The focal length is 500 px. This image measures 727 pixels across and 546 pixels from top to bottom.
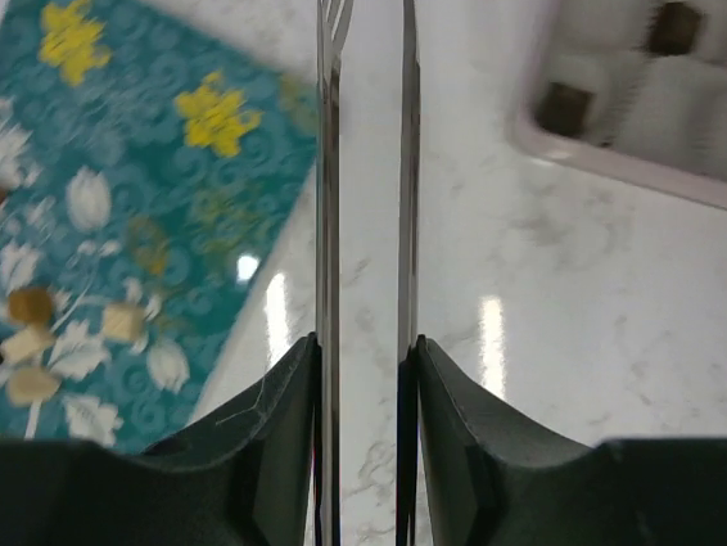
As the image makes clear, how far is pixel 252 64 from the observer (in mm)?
364

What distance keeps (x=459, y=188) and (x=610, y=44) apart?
0.130 meters

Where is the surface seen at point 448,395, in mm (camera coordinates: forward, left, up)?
(98, -17, -24)

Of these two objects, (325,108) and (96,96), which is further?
(96,96)

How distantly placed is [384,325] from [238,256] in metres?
0.121

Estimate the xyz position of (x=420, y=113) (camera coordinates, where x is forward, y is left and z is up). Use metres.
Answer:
(0.352, -0.040, 0.111)

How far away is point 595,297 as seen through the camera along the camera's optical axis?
1.127 ft

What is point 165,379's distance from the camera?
394 millimetres

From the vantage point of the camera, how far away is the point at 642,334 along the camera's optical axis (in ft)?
1.117

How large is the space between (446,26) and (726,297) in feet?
0.868

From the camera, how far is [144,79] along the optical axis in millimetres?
377

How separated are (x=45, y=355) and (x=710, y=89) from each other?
20.22 inches

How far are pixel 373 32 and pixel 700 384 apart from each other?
1.094ft

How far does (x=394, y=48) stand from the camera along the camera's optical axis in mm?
352

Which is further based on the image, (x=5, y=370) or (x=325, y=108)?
(x=5, y=370)

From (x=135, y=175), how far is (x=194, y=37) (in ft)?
0.363

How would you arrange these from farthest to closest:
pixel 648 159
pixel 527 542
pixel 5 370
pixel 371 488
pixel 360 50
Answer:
pixel 5 370 → pixel 371 488 → pixel 360 50 → pixel 648 159 → pixel 527 542

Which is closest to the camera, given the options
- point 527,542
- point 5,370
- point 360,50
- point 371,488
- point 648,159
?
point 527,542

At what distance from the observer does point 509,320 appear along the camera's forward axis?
13.93 inches

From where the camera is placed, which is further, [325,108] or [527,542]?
[325,108]

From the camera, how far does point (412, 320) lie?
360 mm

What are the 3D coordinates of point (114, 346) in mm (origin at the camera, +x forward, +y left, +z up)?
(397, 196, -58)

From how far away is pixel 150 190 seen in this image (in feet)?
1.257
